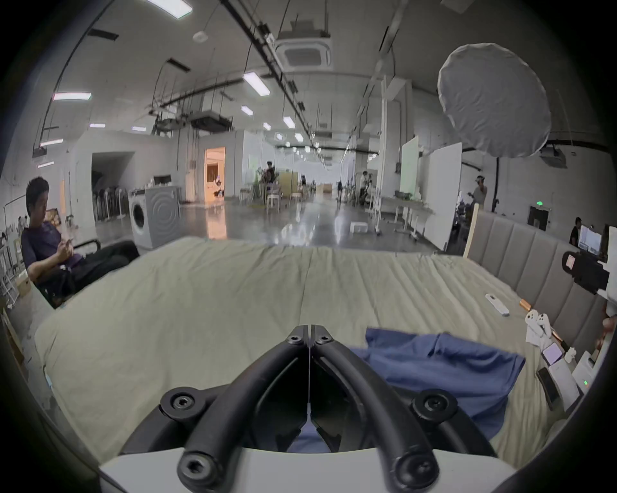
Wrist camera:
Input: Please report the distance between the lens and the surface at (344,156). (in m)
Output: Roughly 6.74 m.
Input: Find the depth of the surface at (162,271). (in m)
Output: Depth: 0.60 m.
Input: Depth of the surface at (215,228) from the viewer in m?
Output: I'd estimate 3.36 m.
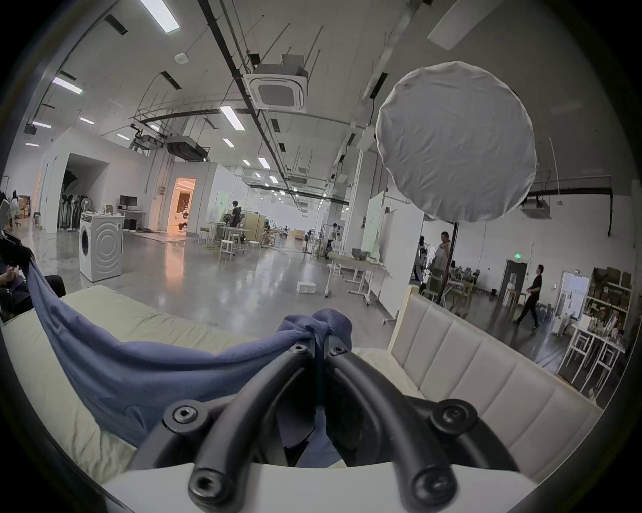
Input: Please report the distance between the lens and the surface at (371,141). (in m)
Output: Roughly 3.86 m.
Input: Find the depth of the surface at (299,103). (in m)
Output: Depth: 2.62 m.
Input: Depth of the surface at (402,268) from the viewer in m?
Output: I'd estimate 2.66 m.
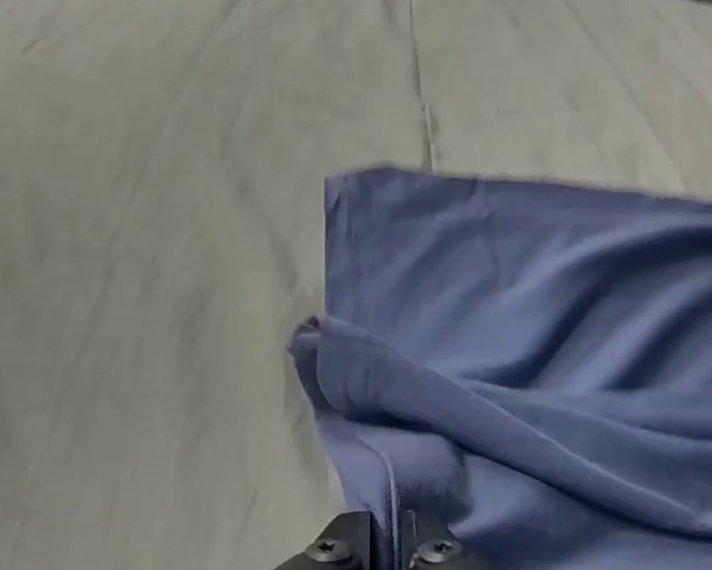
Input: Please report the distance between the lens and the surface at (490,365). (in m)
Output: Roughly 0.22 m.
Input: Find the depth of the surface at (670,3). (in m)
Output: Depth: 0.69 m.
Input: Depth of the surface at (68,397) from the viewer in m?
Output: I'd estimate 0.23 m.
